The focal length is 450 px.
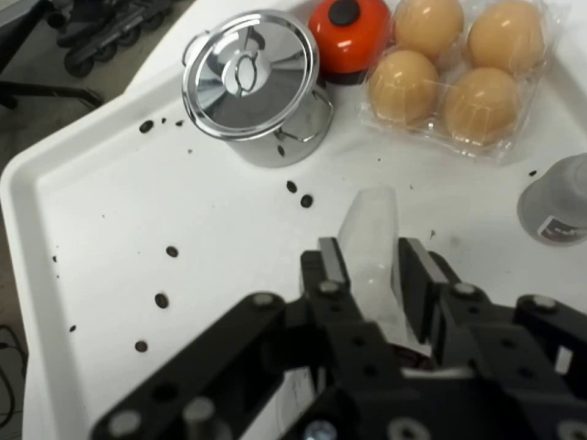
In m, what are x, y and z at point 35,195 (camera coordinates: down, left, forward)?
(-0.023, 0.241, 0.413)

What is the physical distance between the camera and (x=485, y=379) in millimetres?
91

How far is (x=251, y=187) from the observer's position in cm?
35.2

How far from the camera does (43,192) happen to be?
1.361 feet

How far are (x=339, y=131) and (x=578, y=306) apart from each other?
193mm

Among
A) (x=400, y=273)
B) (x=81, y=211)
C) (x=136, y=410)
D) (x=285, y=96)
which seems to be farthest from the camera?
(x=81, y=211)

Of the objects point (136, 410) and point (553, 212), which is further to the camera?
point (553, 212)

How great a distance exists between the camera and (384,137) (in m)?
0.329

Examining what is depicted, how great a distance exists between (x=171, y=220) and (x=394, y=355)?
30.0 centimetres

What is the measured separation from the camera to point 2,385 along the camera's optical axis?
4.346 ft

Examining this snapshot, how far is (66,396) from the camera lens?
1.153ft

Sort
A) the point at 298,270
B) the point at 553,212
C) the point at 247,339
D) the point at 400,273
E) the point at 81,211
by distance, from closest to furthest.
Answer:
the point at 247,339
the point at 400,273
the point at 553,212
the point at 298,270
the point at 81,211

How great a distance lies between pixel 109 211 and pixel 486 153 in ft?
0.998

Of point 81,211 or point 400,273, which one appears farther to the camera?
point 81,211

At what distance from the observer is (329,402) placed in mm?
91

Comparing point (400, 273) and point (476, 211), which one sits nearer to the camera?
point (400, 273)

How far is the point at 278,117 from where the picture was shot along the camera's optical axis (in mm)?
283

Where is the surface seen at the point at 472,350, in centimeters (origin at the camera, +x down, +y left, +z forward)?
(2.9, -3.9, 9.9)

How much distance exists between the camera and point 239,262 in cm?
34.2

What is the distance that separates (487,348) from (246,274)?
9.95 inches

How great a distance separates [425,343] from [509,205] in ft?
0.622

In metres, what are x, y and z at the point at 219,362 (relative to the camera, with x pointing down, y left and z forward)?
(0.031, 0.016, 0.098)

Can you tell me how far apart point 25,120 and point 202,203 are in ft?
4.883
